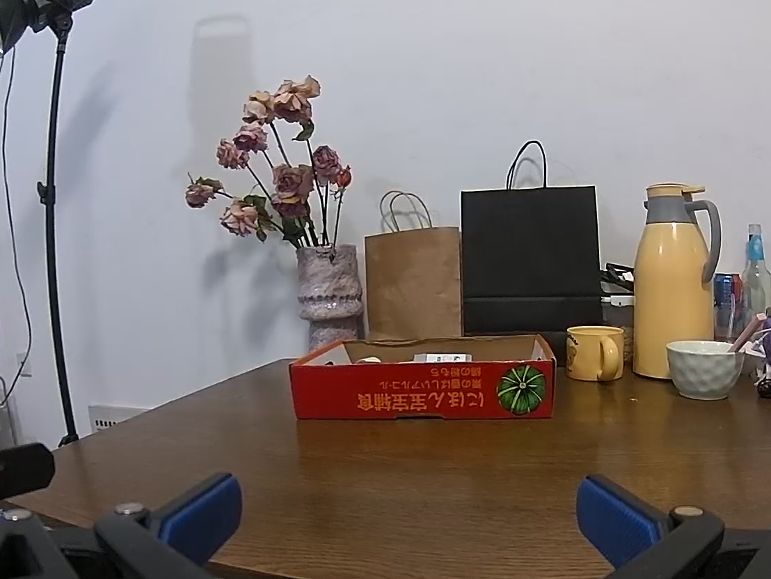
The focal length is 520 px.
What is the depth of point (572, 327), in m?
0.900
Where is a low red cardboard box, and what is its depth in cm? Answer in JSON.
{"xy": [507, 380], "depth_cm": 60.3}
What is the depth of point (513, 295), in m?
0.926
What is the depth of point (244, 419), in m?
0.668
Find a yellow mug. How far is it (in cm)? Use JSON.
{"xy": [596, 348], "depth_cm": 77.1}
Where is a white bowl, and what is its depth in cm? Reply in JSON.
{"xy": [705, 370], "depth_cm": 60.7}
